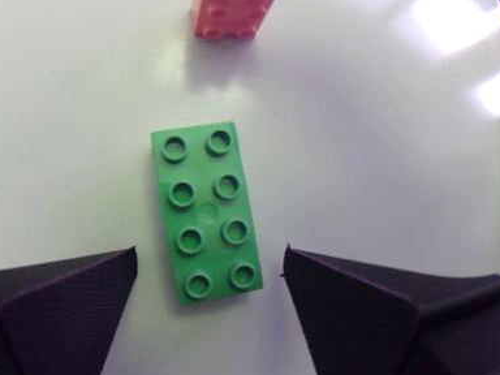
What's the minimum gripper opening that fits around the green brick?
3.0cm
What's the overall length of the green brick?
6.1cm
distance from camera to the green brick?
10.3cm
